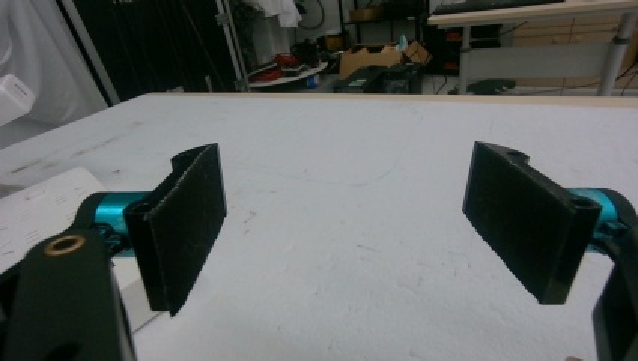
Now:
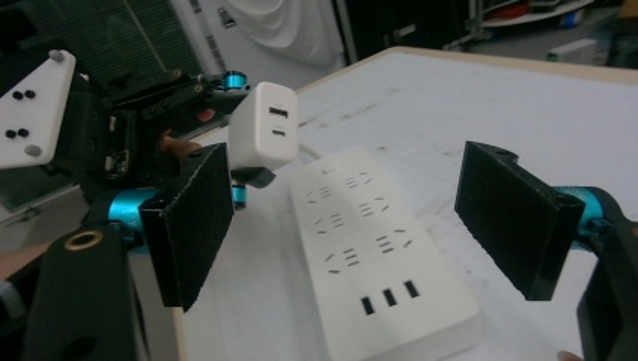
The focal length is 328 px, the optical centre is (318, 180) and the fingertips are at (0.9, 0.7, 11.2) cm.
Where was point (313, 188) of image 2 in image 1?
[9, 216]
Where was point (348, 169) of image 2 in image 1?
[60, 188]
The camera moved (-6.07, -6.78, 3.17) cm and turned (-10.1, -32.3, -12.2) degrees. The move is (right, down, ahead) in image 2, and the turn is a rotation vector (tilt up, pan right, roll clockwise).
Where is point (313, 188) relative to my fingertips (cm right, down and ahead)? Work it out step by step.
In image 1: (9, 216)
Lens distortion: small
Corrected for the turn = (9, 216) rotated by (10.1, 32.3, 12.2) degrees = (257, 122)
Parallax in y = 122 - 188 = -66 px
Pixels from centre = 122 - 180 = -58 px
Depth = (focal length * move down - pixels from centre * move ahead) / parallax = (328 * (-6.78) - (-58) * 3.17) / (-66) = (-2223.84 - (-183.86)) / (-66) = -2039.98 / (-66) = 30.9 cm
Right of the camera = (x - centre x) * depth / focal length = (313 - 318) * 30.9 / 328 = -0.5 cm
Down from the camera = (y - centre y) * depth / focal length = (188 - 180) * 30.9 / 328 = 0.8 cm
From the fingertips = (right, down, depth) - fingertips = (-0.5, 0.8, 30.9) - (0.9, 0.7, 11.2) = (-1.4, 0.1, 19.7) cm
Would the fingertips close on that exact spot? no
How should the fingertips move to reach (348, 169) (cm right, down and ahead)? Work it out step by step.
In image 1: (60, 188)
Lens distortion: small
Corrected for the turn = (60, 188) rotated by (10.1, 32.3, 12.2) degrees = (290, 106)
Parallax in y = 106 - 169 = -63 px
Pixels from centre = 106 - 180 = -74 px
Depth = (focal length * move down - pixels from centre * move ahead) / parallax = (328 * (-6.78) - (-74) * 3.17) / (-63) = (-2223.84 - (-234.58)) / (-63) = -1989.26 / (-63) = 31.6 cm
Right of the camera = (x - centre x) * depth / focal length = (348 - 318) * 31.6 / 328 = 2.9 cm
Down from the camera = (y - centre y) * depth / focal length = (169 - 180) * 31.6 / 328 = -1.1 cm
From the fingertips = (right, down, depth) - fingertips = (2.9, -1.1, 31.6) - (0.9, 0.7, 11.2) = (2.0, -1.8, 20.4) cm
Would the fingertips close on that exact spot? no
